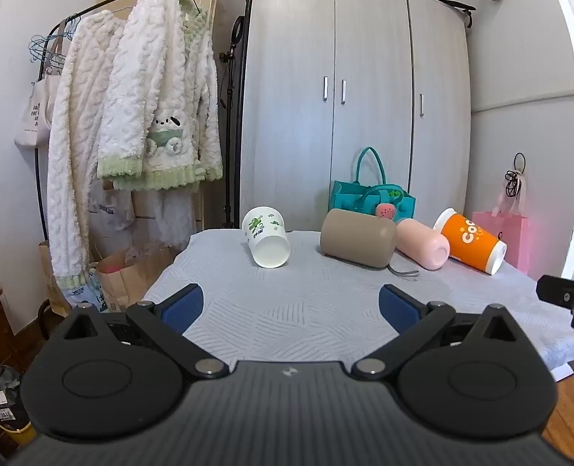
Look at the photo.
What's the z-distance of the orange cup at (470, 239) from the camera? [centimetres]
Answer: 38.6 centimeters
What's the z-distance of the pink cup at (422, 243) from the camera? [centimetres]
Answer: 38.6 centimeters
What's the z-distance of the strap at (405, 273) from the camera? [centimetres]
Answer: 36.6 centimeters
What's the z-distance of the teal tote bag at (373, 201) from the camera? [centimetres]
Answer: 85.6 centimeters
What's the z-distance of the grey-clothed table at (292, 311) from the camera? [centimetres]
Answer: 27.5 centimeters
What's the z-distance of the spot at (340, 225) from the camera? [centimetres]
Answer: 39.4 centimeters
Check whether the distance from the camera to the spot at (318, 34) exceeds 210 centimeters.
Answer: no
